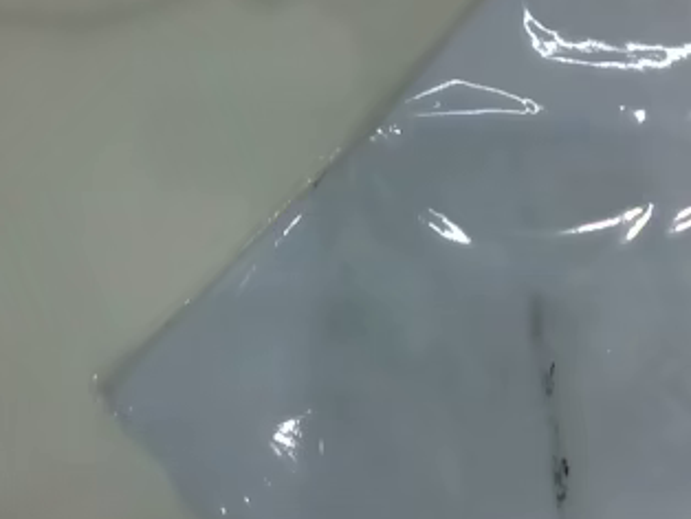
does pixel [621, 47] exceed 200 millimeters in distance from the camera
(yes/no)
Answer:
Yes.
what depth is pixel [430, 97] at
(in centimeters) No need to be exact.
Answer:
Looks like 36 centimeters.
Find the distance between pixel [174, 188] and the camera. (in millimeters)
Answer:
That's 384 millimeters.
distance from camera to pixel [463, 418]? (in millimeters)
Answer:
It's roughly 340 millimeters from the lens.
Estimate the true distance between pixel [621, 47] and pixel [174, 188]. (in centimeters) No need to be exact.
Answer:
Somewhere around 13 centimeters.
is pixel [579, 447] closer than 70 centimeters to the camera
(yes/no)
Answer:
Yes.
